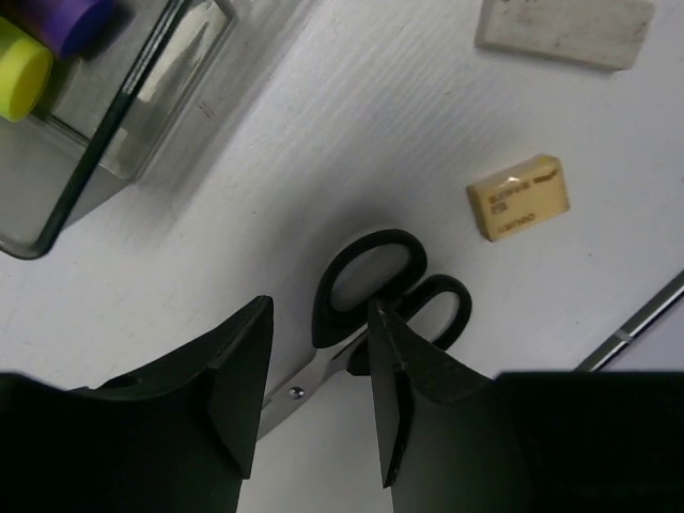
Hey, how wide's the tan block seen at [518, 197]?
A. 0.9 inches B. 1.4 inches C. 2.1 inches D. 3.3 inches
A

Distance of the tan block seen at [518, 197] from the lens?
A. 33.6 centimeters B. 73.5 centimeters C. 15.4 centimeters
C

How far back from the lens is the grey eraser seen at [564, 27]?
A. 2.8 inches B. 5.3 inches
B

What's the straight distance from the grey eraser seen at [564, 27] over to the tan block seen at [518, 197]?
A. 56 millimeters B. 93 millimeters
A

